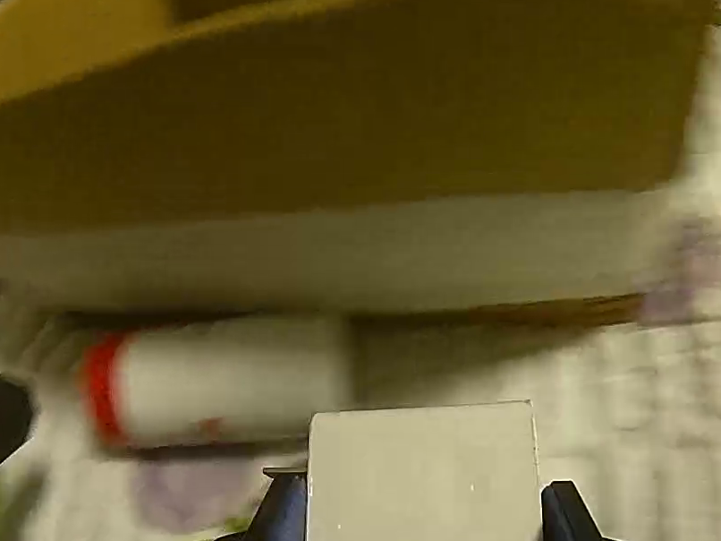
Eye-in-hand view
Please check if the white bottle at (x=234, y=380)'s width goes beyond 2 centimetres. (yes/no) Yes
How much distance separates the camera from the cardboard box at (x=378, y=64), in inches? About 3.3 inches.
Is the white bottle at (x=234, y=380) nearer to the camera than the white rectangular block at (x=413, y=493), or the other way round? The white rectangular block is the nearer one.
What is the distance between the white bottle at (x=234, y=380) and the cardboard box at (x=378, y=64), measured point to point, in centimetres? Approximately 8.8 centimetres.
